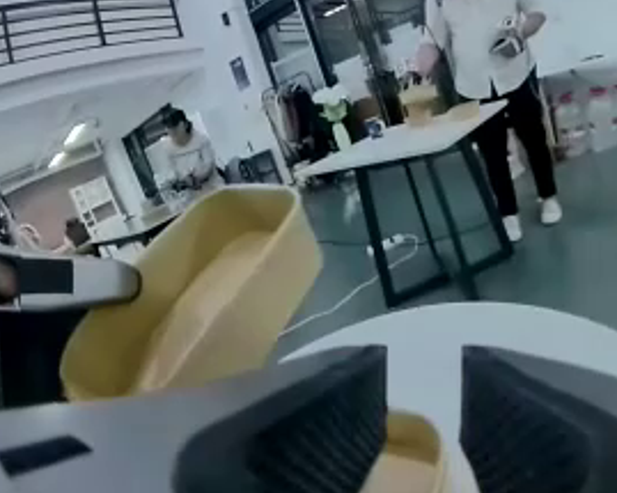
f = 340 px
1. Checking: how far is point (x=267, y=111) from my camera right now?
4.51 m
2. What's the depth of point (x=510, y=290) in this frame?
1.29 m
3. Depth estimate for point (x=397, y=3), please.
3.11 m
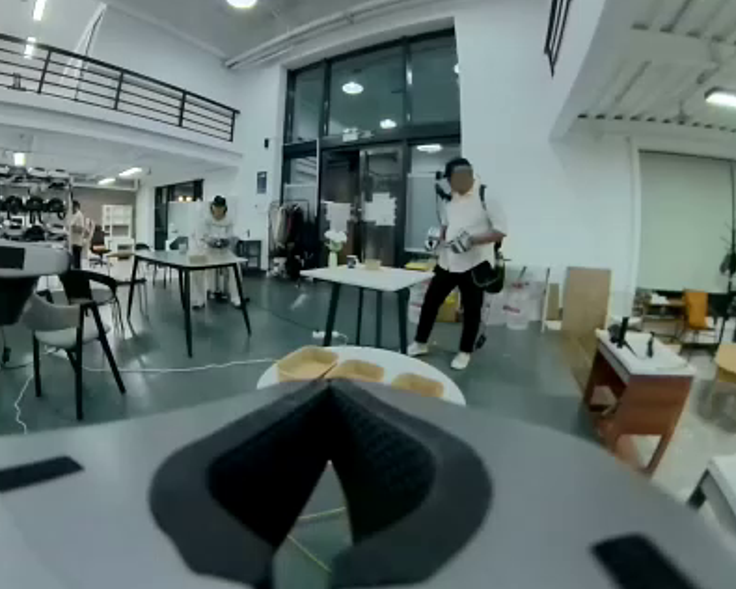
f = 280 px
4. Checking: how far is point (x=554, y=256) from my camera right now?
3.28 m
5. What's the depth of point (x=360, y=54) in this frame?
3.96 m
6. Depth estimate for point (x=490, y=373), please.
2.14 m
